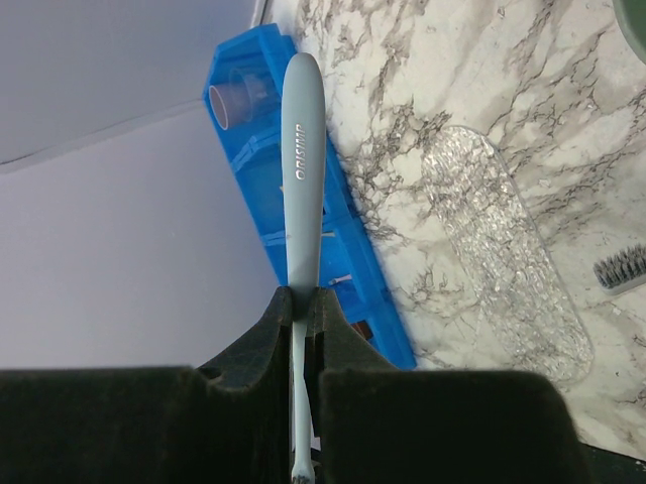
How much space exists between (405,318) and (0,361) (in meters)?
0.729

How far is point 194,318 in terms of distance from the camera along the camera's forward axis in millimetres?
833

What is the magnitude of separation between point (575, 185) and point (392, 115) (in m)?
0.229

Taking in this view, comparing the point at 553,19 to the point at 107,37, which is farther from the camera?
the point at 107,37

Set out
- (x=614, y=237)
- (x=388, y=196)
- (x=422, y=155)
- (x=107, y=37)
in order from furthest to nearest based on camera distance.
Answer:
1. (x=107, y=37)
2. (x=388, y=196)
3. (x=422, y=155)
4. (x=614, y=237)

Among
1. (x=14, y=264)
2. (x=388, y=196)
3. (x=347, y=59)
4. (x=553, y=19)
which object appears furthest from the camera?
(x=14, y=264)

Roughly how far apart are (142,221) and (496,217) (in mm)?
705

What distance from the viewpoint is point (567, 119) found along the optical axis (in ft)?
0.996

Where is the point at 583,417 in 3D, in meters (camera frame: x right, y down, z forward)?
(0.268, 0.180, 0.406)

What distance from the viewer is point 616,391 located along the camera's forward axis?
361 mm

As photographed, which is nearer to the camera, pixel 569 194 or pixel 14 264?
pixel 569 194

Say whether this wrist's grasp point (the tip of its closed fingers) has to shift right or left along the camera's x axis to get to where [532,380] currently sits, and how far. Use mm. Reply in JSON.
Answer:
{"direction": "right", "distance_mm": 25}

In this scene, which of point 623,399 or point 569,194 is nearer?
point 569,194

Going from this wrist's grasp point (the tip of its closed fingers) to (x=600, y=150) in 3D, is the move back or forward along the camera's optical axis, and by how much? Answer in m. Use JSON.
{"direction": "forward", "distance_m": 0.143}

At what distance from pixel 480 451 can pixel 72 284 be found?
0.900 meters

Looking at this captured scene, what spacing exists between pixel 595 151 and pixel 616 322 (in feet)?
0.486

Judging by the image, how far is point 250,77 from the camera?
0.656m

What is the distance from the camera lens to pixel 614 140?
282 mm

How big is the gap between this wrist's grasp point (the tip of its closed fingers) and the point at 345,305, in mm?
522

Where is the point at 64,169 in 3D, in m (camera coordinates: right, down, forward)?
(-0.532, -0.151, 0.802)

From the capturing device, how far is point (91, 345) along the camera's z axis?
0.763 metres

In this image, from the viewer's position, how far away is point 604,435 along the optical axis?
1.290 ft

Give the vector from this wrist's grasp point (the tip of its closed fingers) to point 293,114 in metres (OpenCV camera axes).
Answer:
(-0.003, -0.058, -0.026)

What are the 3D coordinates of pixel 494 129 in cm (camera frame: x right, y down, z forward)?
(15.6, -10.5, 36.4)

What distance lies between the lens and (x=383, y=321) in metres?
0.634

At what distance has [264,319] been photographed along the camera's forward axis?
0.106 meters

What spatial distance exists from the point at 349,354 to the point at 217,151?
89.6 centimetres
